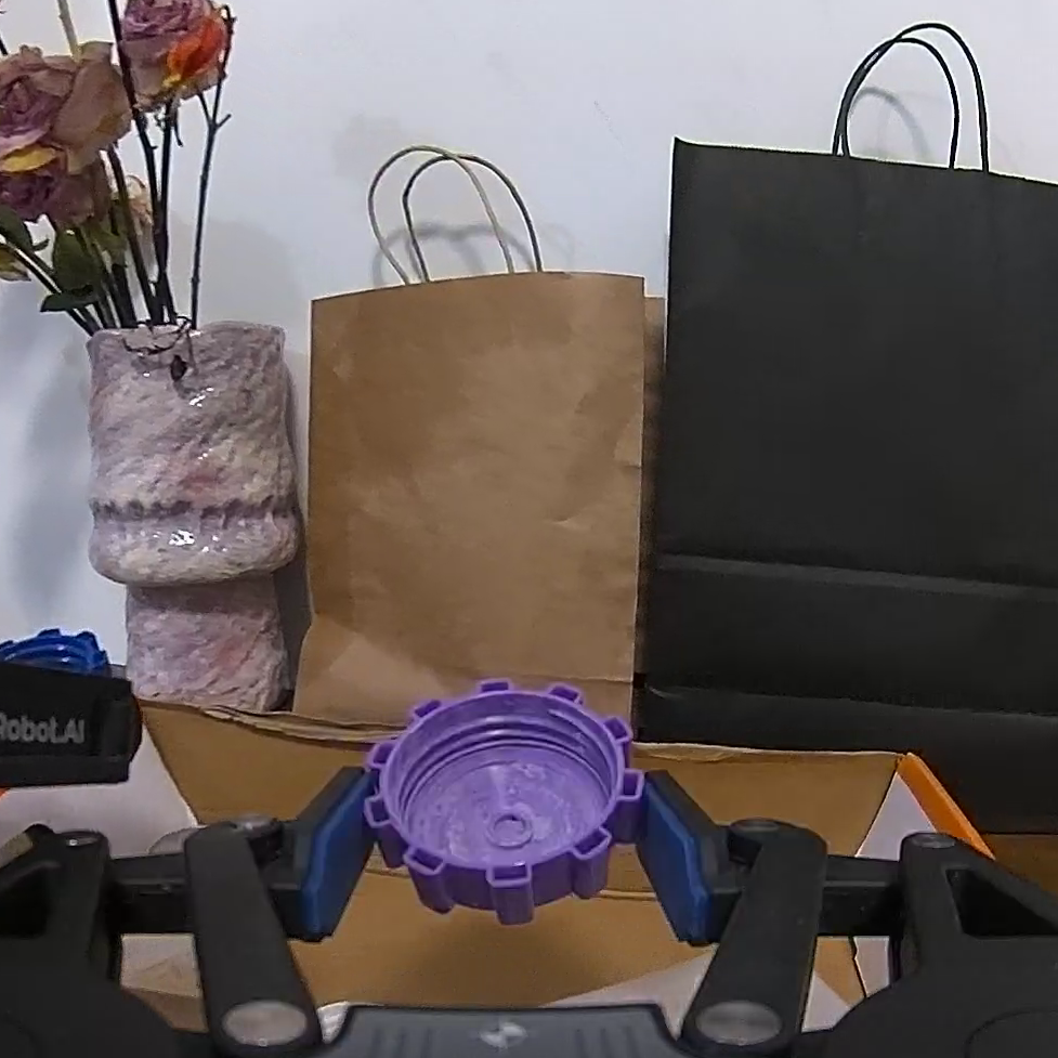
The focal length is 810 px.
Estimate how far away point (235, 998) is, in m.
0.059
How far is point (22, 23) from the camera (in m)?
0.500
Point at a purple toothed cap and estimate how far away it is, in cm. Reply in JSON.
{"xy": [500, 807], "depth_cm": 14.9}
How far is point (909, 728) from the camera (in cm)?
35.2
